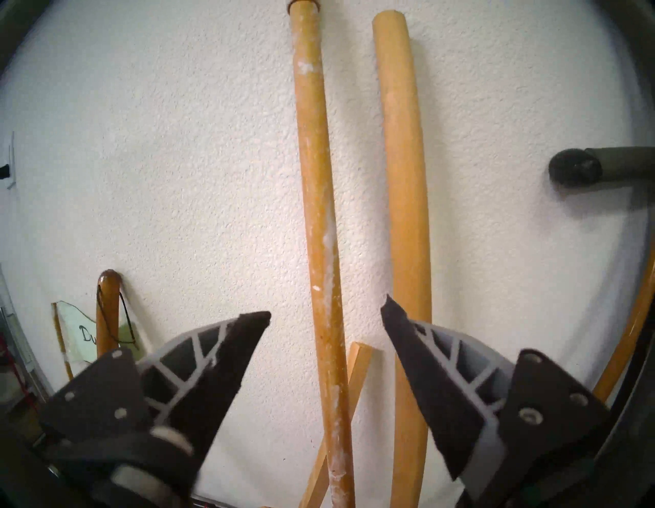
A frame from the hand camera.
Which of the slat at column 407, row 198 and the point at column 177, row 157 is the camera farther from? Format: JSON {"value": "point at column 177, row 157"}
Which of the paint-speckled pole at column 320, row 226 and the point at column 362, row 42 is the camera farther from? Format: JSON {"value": "point at column 362, row 42"}
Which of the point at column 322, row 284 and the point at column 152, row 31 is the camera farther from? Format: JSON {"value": "point at column 152, row 31"}
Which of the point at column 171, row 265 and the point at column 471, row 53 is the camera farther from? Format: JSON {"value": "point at column 171, row 265"}
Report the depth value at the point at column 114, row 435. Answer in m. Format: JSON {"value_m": 0.041}
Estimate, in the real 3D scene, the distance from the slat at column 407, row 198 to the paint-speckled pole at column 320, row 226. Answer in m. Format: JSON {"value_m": 0.069}
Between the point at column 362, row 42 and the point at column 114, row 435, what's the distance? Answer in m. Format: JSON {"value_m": 0.294}
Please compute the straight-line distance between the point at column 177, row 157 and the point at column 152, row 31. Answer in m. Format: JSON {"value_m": 0.160}
